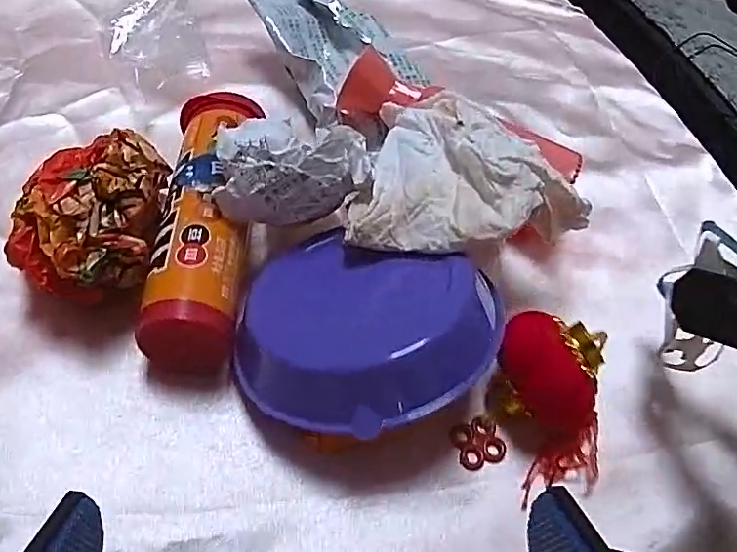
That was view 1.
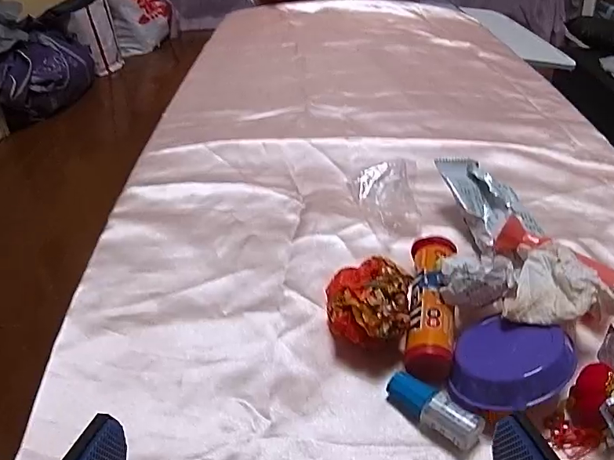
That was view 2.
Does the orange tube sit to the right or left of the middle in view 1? left
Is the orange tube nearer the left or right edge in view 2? right
